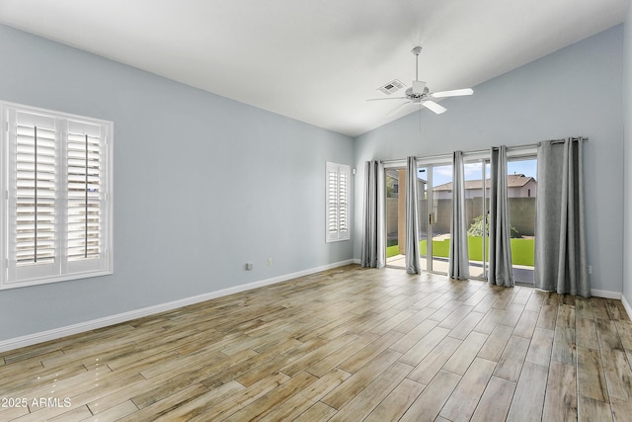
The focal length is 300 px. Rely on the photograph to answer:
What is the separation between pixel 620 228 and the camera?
14.4 feet

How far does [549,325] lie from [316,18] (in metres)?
4.22

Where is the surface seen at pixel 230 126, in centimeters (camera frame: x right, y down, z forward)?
(-131, -130, 466)

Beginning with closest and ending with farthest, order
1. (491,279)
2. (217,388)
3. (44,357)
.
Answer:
(217,388), (44,357), (491,279)

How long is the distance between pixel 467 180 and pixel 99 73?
5828mm

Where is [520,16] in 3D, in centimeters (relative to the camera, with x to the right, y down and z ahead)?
(246, -234, 366)

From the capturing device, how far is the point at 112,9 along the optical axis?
8.67 ft

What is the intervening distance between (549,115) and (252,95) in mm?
4714

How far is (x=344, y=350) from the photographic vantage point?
112 inches

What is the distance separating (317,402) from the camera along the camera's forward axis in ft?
6.80

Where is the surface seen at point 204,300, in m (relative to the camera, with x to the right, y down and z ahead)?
(-1.58, 1.28, 4.33)

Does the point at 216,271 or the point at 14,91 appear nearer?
the point at 14,91

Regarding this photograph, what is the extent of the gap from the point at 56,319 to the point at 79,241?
0.80 meters

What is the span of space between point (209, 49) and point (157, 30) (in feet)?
1.84

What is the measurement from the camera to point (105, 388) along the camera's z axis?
2.25 meters

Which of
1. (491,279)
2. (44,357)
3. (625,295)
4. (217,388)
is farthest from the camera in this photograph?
(491,279)

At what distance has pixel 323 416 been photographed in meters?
1.93

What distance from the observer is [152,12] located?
2.72m

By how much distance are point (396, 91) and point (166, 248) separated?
168 inches

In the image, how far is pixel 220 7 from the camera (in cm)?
278

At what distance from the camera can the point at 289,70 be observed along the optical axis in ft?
13.3

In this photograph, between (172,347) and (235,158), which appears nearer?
(172,347)

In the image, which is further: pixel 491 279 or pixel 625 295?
pixel 491 279
